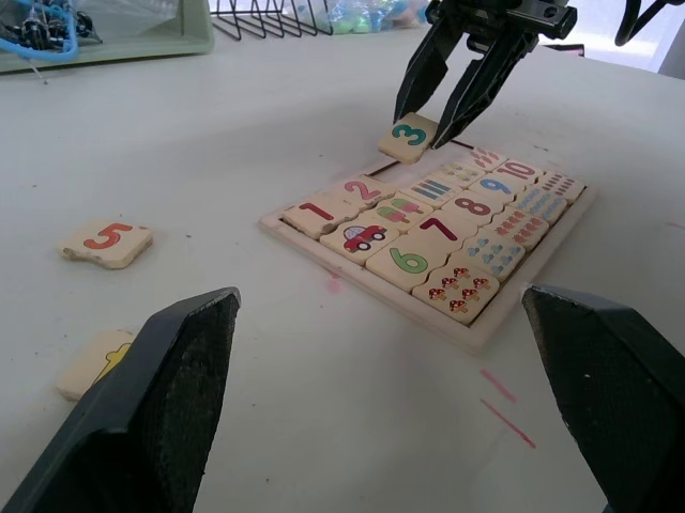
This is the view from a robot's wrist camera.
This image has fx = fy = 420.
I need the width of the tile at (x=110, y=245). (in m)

About 0.036 m

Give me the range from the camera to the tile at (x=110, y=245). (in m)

About 0.190 m

